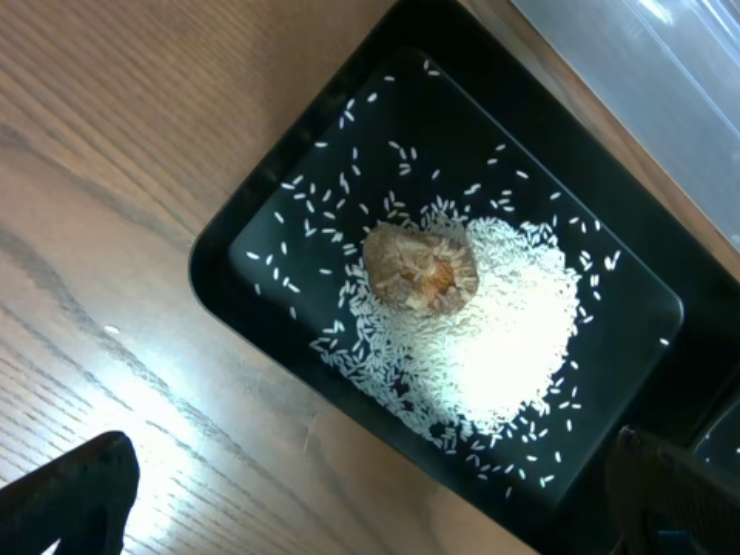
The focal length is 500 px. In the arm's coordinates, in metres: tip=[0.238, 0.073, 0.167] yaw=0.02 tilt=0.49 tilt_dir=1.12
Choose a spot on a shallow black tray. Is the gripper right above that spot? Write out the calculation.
Shallow black tray: at (454, 113)
Spot straight below the gripper: (293, 334)
Offset right in the image ≈ 0.087 m
Offset up in the image ≈ 0.122 m
Image right, in the arm's axes = (cos(yaw), sin(yaw)) = (cos(0.02), sin(0.02)) = (1.000, 0.020)
Image up, in the arm's axes = (-sin(yaw), cos(yaw)) = (-0.020, 1.000)
Move = offset right × image right + offset up × image up = 0.087 × (1.000, 0.020) + 0.122 × (-0.020, 1.000) = (0.085, 0.124) m
Target = tip + move = (0.238, 0.073) + (0.085, 0.124) = (0.323, 0.197) m
Distance to move = √(0.085² + 0.124²) = 0.150 m
Lined up (within 0.02 m)? 0.150 ≥ 0.02, so no
